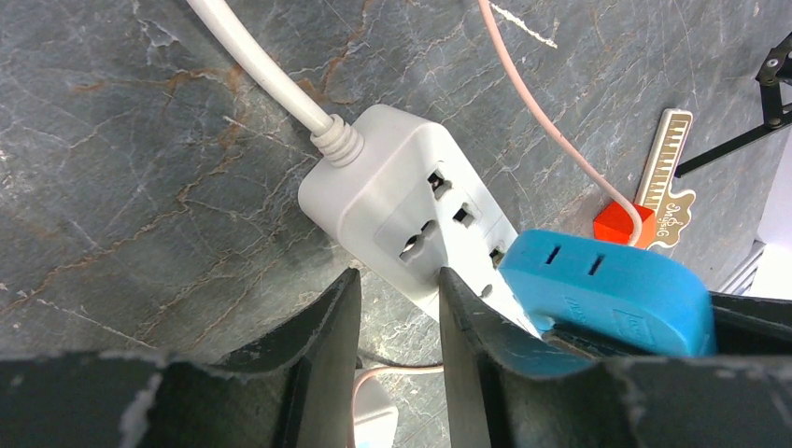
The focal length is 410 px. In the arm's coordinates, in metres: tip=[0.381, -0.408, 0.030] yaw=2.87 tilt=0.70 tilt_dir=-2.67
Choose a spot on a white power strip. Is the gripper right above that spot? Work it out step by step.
White power strip: at (402, 205)
Where the gripper would land: (397, 275)
Error right in the image ≈ -0.005 m
Error up in the image ≈ 0.032 m
Image right, in the arm's axes = (cos(yaw), sin(yaw)) = (cos(2.87), sin(2.87)) = (-0.963, 0.268)
Image up, in the arm's axes = (-sin(yaw), cos(yaw)) = (-0.268, -0.963)
Move = error right * image right + error up * image up = -0.005 * (-0.963, 0.268) + 0.032 * (-0.268, -0.963) = (-0.004, -0.032) m
Goal = tip + move = (0.381, -0.408) + (-0.004, -0.032) = (0.377, -0.440) m
Distance to move = sqrt((-0.004)^2 + (-0.032)^2) = 0.032 m
Lined up (within 0.02 m)? 0.032 >= 0.02, so no
